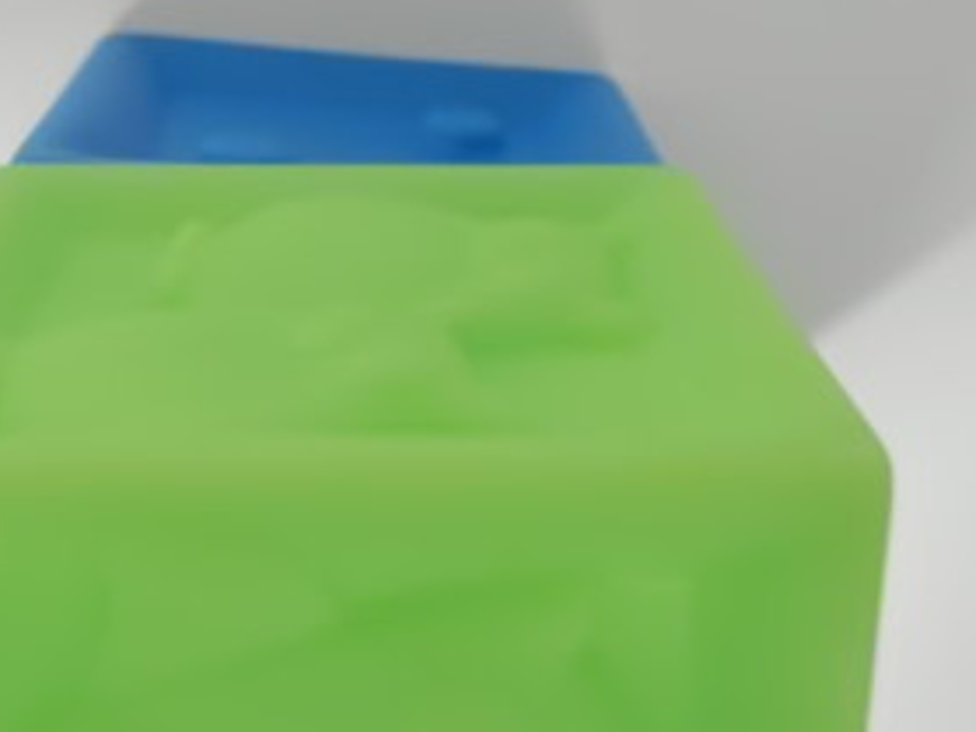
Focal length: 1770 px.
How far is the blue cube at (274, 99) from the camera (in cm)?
17.6
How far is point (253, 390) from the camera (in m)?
0.093
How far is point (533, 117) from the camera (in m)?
0.172
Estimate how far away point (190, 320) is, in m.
0.104
